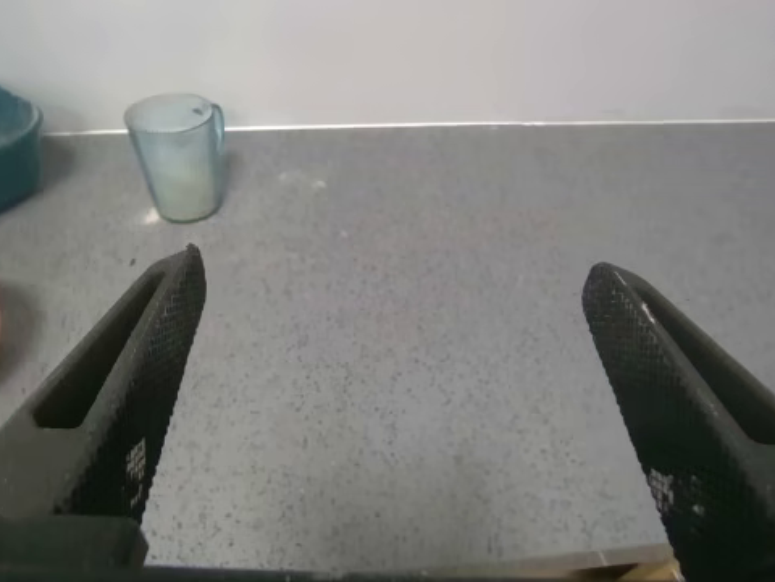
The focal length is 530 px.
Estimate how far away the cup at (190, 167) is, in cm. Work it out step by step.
Physical size ~ 12.8 cm
Opposite edges: (166, 93), (206, 216)
Apparent size = sqrt((206 - 166)**2 + (216 - 93)**2) = 129 px
Depth = focal length * physical size / apparent size = 530 * 12.8 / 129 = 52.6 cm
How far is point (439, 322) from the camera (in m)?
0.47
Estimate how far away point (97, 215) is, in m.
0.56
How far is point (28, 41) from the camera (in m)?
0.59
